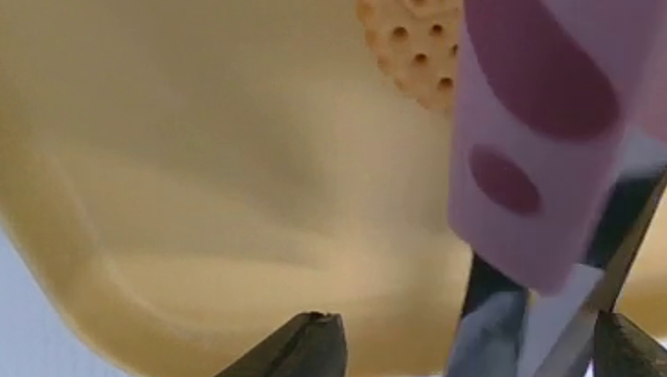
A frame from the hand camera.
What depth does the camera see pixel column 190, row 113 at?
153 millimeters

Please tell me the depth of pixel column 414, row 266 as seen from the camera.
171 millimeters

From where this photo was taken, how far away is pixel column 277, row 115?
152 millimeters

